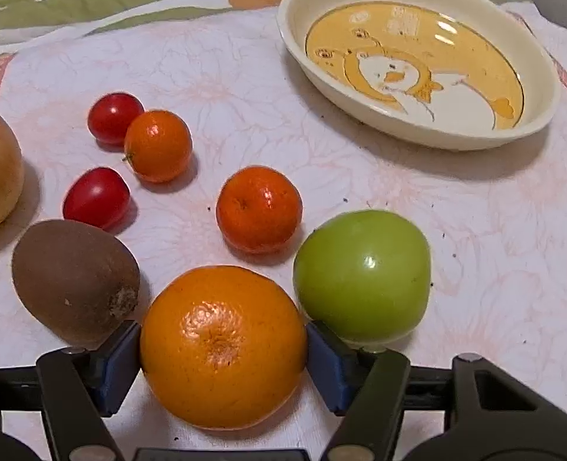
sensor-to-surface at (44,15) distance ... 618mm.
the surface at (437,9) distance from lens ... 319mm.
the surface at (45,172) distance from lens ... 227mm.
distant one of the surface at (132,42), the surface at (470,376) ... The surface at (132,42).
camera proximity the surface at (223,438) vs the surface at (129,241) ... The surface at (223,438).
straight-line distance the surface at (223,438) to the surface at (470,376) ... 111mm.
